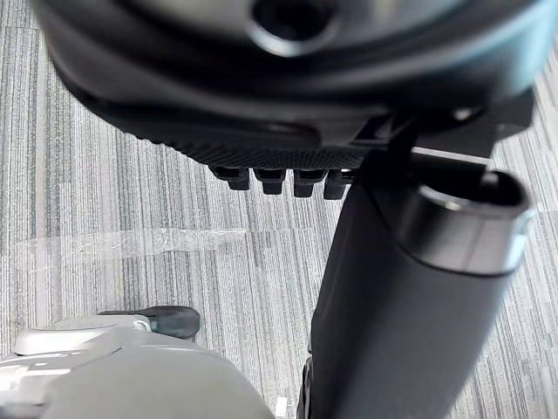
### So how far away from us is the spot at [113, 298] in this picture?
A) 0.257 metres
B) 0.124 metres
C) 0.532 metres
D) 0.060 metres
C

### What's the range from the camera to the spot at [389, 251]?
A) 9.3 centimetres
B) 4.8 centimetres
B

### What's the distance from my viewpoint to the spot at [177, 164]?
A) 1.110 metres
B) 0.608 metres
B

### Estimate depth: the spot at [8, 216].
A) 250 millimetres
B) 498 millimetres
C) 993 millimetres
B

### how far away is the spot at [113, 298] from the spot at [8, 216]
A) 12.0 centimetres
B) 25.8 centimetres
B

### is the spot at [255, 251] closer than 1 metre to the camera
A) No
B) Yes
B

